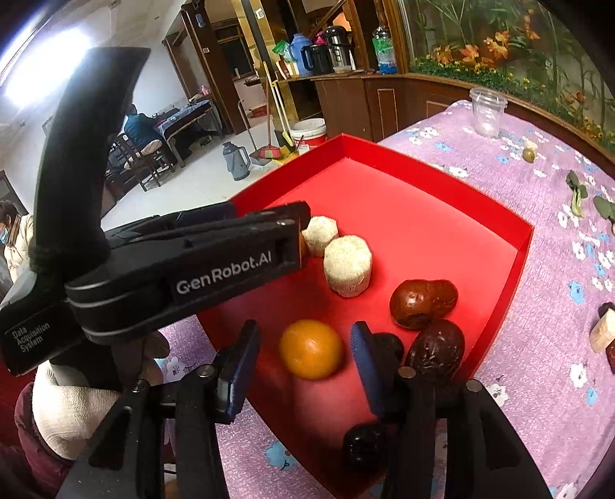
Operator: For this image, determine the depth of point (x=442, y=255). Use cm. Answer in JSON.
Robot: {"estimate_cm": 16.7}
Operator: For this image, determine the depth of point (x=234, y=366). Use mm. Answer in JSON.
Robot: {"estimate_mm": 78}
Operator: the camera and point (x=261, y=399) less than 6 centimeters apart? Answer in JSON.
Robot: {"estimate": false}
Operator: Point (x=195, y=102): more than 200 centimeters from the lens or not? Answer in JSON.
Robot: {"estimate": true}
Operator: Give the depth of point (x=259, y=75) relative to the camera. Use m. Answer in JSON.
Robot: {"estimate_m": 1.603}
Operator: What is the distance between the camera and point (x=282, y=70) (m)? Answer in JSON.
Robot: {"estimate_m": 1.379}
